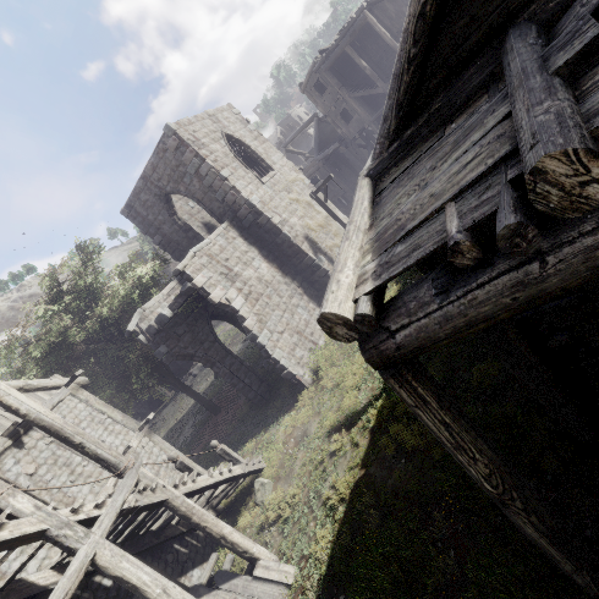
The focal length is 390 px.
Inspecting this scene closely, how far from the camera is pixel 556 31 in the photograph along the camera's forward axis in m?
3.04

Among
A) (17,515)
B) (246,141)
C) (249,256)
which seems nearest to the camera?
(17,515)

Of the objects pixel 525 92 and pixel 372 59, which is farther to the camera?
pixel 372 59

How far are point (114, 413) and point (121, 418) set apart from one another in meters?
0.31

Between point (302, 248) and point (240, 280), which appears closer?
point (240, 280)

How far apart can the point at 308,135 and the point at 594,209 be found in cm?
5412

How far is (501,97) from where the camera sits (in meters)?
3.11

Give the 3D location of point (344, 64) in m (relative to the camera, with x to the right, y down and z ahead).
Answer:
(3.48, -18.13, 29.59)

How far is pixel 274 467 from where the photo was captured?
13.8m

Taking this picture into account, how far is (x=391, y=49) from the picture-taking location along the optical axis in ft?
91.3

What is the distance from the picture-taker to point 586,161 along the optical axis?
2.03 m

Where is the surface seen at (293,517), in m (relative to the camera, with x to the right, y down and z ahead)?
(-0.13, 5.98, 10.89)

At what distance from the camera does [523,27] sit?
10.9ft

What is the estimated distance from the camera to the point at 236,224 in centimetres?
1851

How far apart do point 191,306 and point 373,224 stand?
14.8 meters

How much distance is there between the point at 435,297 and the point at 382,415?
27.8 feet

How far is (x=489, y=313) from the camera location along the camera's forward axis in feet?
9.26

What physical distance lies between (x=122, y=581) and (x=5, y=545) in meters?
2.03

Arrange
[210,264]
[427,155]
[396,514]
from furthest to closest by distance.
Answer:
[210,264], [396,514], [427,155]

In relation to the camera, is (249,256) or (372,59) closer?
(249,256)

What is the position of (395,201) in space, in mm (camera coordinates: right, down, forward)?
(1026, -1053, 4092)

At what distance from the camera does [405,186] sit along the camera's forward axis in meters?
4.05

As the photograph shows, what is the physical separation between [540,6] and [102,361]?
814 inches
